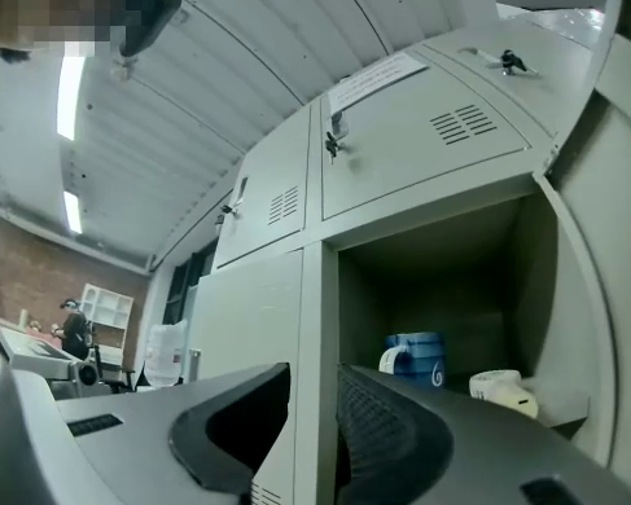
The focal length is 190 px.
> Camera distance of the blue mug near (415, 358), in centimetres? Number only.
18.2
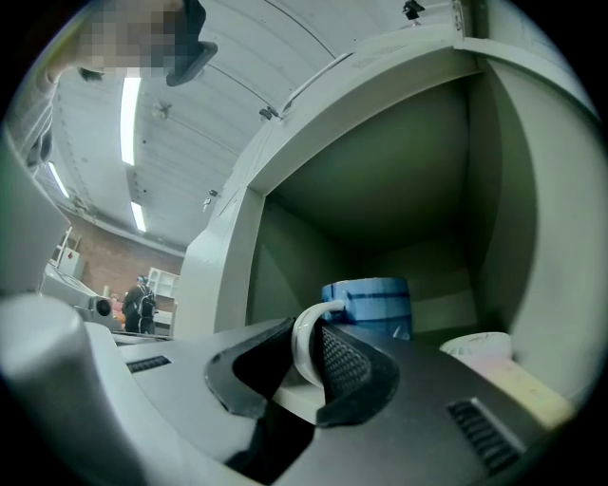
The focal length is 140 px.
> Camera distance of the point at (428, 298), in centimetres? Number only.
28.2
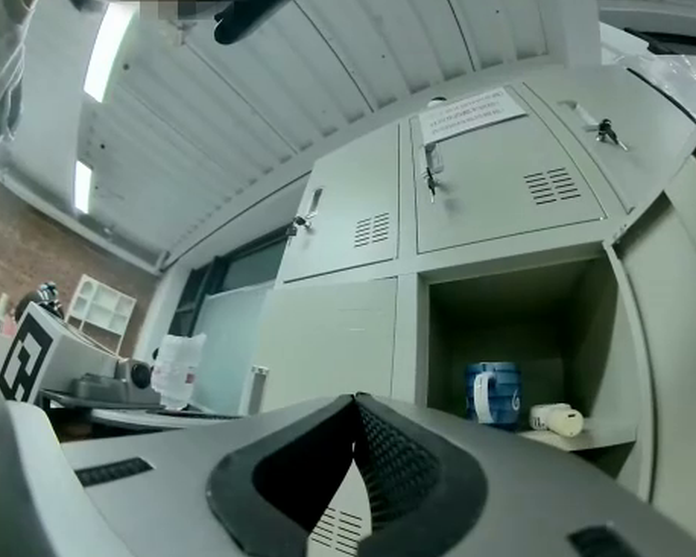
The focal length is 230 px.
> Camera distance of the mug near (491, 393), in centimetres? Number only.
24.1
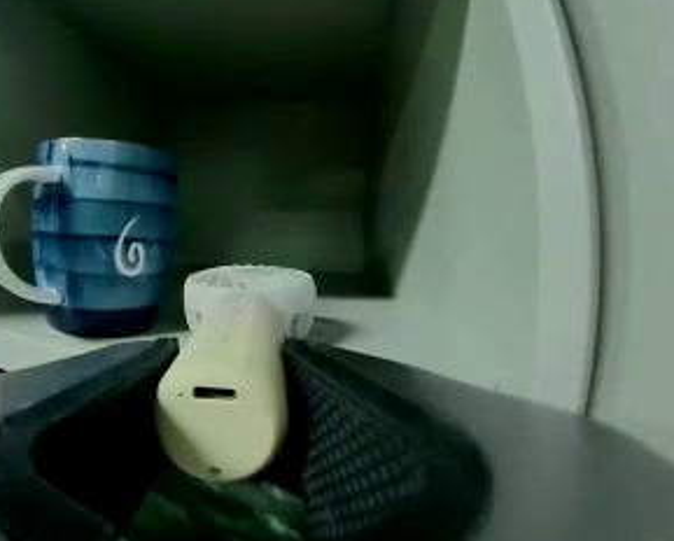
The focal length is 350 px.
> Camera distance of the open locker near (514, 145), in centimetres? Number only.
11.7
